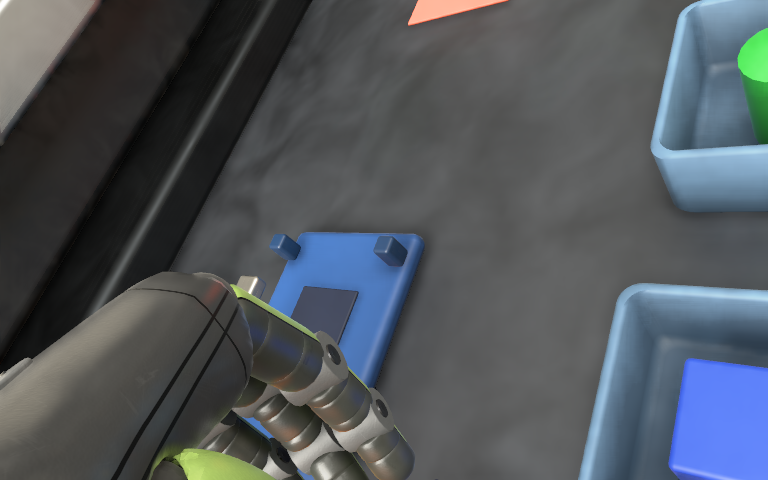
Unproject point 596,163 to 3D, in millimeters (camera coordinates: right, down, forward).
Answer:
(99, -36, 290)

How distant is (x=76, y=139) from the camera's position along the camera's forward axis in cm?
46.2

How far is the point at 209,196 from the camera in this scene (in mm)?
478

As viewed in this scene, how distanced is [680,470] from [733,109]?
0.530ft

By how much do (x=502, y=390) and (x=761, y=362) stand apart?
0.094 metres

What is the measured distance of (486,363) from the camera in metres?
0.268

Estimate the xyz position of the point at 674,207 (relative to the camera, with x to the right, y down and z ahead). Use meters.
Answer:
(0.120, -0.013, 0.257)

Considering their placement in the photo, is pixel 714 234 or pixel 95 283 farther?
pixel 95 283

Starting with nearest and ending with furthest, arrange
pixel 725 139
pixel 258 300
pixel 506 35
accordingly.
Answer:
pixel 258 300 < pixel 725 139 < pixel 506 35

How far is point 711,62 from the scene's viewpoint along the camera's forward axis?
0.275 m

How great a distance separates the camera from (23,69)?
38.7 cm

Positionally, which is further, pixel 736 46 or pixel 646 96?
pixel 646 96

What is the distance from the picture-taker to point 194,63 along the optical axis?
0.527 meters

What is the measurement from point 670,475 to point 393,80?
0.297 metres

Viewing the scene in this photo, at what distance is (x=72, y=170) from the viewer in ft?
1.510

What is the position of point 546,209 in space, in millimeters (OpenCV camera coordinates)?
(76, -14, 292)

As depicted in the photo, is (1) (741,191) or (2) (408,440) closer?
(1) (741,191)

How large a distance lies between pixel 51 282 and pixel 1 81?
15.2 cm

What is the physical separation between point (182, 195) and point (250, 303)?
1.078 feet

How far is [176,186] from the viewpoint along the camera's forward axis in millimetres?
449

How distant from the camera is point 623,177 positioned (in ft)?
0.912

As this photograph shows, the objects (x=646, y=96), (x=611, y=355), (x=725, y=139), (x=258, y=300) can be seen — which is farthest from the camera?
(x=646, y=96)

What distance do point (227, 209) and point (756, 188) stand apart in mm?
338
